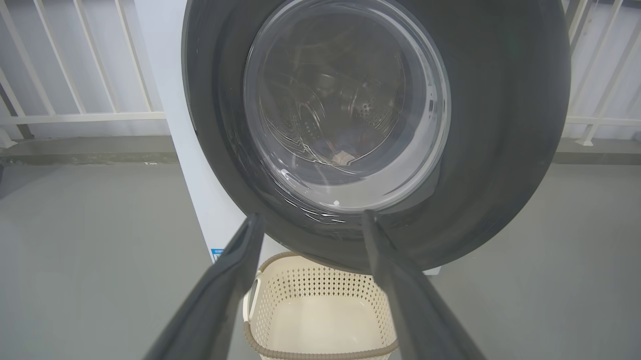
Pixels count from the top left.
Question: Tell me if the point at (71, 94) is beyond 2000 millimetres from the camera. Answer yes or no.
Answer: no

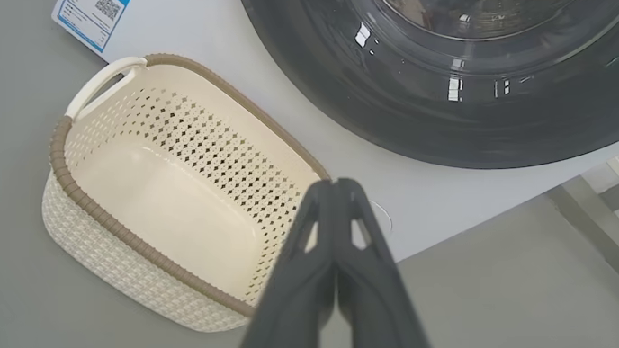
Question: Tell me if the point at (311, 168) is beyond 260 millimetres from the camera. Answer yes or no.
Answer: yes

